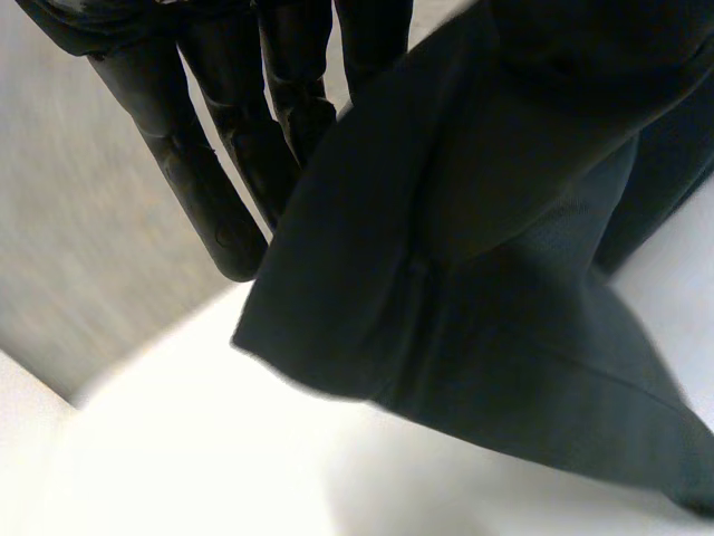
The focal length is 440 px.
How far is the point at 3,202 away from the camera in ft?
1.93

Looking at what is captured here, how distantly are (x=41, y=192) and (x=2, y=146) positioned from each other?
0.224 feet

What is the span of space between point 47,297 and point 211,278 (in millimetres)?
235

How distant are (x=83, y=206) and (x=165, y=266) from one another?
0.467 feet

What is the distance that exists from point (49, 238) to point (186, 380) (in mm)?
307

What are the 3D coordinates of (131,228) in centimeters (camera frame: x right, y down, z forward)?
(-34.2, -6.5, 65.7)

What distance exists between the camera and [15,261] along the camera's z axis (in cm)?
61.5

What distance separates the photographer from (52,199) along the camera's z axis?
1.992 feet

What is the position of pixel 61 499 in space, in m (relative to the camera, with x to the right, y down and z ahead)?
(-0.308, 0.237, 0.452)

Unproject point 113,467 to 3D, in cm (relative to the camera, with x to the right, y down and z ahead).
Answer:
(-26.1, 20.8, 46.2)

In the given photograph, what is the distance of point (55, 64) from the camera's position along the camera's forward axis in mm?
557

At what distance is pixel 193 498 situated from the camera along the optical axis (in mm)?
400

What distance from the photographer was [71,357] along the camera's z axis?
686mm

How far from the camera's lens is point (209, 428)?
0.46 m

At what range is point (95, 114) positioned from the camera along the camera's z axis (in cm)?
59.1

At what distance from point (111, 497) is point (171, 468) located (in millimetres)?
66

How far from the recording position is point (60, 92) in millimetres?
570

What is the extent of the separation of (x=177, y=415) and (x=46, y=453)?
0.18m
